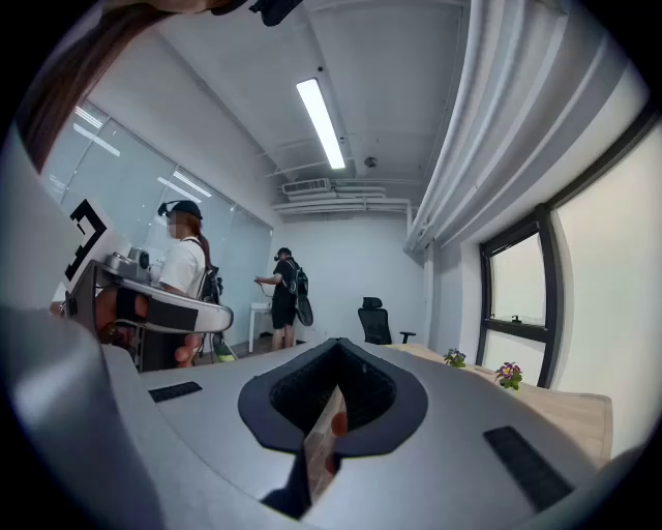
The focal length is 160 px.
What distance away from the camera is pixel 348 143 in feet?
6.782

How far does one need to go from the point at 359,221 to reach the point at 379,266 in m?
0.994

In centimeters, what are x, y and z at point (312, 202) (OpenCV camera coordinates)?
(-47.9, -114.3, 278.8)

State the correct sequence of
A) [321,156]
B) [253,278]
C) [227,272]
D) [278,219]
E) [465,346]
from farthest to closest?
[278,219] → [253,278] → [321,156] → [227,272] → [465,346]

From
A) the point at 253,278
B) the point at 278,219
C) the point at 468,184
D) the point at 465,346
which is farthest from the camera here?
the point at 278,219

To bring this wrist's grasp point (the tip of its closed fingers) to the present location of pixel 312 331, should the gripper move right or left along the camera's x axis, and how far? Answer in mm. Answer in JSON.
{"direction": "left", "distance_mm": 480}

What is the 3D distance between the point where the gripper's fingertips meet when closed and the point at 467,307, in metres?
1.918

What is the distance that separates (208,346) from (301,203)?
2858mm

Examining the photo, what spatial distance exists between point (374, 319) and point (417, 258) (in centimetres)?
133.1

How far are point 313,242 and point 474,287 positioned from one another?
2.775 metres

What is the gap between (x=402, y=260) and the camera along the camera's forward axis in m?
2.655

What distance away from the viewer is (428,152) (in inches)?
74.32

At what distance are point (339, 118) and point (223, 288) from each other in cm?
301.0

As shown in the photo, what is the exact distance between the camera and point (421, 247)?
7.732 feet

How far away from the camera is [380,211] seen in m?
2.953

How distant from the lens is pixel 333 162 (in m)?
1.858

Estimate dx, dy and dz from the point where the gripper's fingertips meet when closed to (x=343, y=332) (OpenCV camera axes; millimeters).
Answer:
(105, 1197, 2558)

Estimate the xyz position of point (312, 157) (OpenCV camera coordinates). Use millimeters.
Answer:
(-457, -1885, 2459)

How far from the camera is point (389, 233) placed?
2.817 metres

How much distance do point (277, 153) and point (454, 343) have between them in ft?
12.701

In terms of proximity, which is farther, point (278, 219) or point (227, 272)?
point (278, 219)

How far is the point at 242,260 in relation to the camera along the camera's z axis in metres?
2.491

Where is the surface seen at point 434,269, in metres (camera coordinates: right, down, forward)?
(1.495, 0.098, 2.196)

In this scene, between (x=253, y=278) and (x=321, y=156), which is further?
(x=253, y=278)

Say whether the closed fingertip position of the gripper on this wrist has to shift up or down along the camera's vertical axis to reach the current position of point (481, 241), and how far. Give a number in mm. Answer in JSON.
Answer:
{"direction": "up", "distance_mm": 295}

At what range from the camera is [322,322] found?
280.3cm

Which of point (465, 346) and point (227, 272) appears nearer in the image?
point (465, 346)
